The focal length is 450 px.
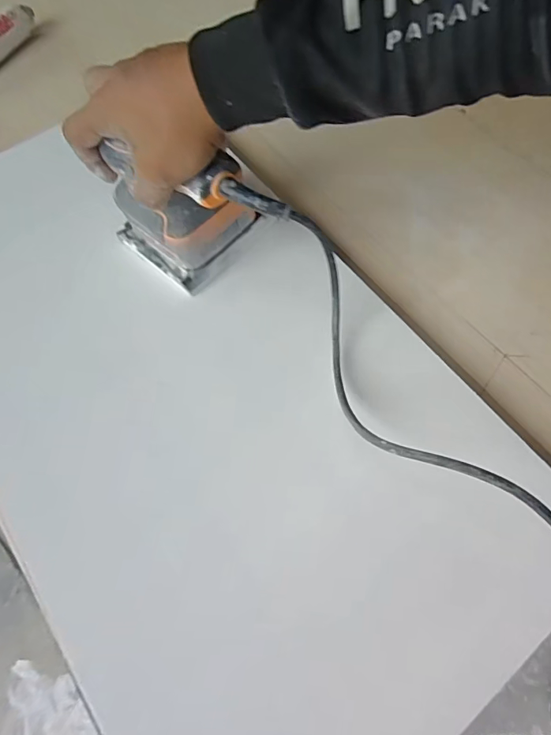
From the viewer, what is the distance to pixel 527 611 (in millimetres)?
285

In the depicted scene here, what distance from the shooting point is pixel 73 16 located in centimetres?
66.7

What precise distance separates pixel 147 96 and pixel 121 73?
0.033 m

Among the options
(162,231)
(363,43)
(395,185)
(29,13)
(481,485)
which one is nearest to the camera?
(363,43)

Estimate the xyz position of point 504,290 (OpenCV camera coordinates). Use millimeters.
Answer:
(222, -74, 394)

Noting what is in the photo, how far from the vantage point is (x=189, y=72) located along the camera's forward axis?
27.5 centimetres

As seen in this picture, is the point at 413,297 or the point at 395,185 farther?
the point at 395,185

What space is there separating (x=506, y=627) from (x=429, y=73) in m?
0.359

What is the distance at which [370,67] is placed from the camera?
25.5cm

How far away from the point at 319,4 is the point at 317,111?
5.4 cm

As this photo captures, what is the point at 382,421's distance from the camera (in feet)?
1.167

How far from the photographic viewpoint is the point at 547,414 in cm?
34.0

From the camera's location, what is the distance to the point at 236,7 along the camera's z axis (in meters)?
0.658

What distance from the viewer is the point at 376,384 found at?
0.366m

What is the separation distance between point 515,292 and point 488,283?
0.026 m

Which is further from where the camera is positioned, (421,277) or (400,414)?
(421,277)

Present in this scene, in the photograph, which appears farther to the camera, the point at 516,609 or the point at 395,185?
the point at 395,185

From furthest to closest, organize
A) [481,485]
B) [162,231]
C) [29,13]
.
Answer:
[29,13]
[162,231]
[481,485]

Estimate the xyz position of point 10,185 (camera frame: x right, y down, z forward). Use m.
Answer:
(-0.270, -0.197, 0.539)

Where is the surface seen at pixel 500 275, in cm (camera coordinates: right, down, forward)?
(22.1, -9.0, 40.0)

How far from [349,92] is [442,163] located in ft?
0.861

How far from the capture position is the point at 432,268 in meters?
0.418

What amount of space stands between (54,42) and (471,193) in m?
0.589
